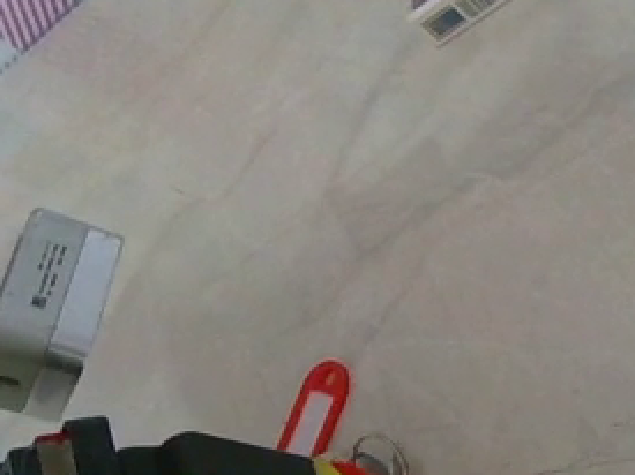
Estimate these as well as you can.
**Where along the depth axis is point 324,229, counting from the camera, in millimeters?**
around 357 mm

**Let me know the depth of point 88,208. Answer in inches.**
around 21.2 in

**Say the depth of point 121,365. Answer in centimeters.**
around 43.1 cm

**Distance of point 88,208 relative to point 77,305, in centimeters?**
around 32.9 cm

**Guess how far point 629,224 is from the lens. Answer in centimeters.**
around 24.8 cm

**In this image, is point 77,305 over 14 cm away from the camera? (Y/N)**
Y

